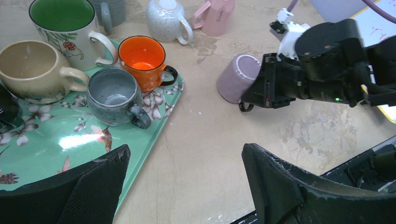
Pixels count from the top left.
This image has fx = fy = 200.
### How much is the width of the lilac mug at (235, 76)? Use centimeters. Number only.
6.9

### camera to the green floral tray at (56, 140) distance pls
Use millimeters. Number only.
362

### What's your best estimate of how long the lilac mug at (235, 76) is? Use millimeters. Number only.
115

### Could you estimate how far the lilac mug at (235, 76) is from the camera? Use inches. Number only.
16.8

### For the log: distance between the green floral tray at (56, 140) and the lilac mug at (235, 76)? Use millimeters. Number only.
366

